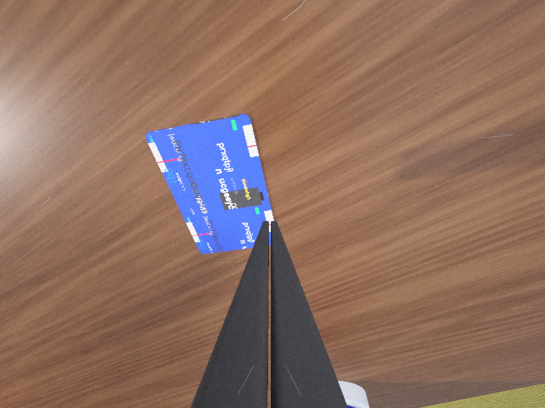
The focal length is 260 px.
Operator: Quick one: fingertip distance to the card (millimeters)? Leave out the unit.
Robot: 48
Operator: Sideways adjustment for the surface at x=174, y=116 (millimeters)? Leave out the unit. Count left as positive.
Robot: +46
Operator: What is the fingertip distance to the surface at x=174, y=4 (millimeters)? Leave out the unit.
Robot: 100
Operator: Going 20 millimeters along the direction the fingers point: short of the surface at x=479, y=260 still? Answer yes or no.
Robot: yes
